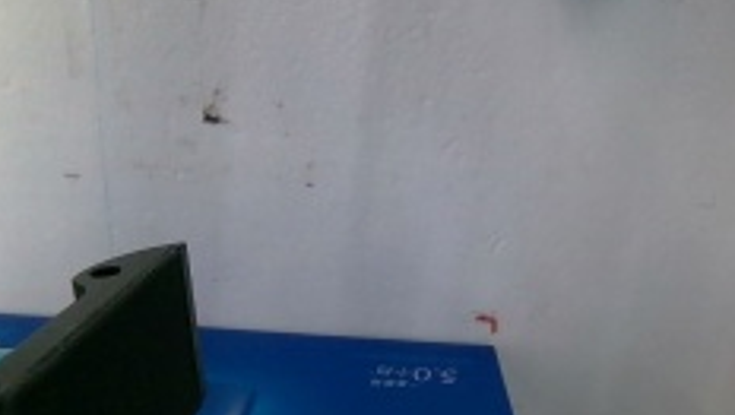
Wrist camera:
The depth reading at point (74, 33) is 26 cm.
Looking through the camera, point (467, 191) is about 27 cm away.
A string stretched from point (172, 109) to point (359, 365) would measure 12 cm.
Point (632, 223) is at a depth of 27 cm.
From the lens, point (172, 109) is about 26 cm away.
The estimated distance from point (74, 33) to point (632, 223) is 22 cm.
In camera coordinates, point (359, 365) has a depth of 26 cm.
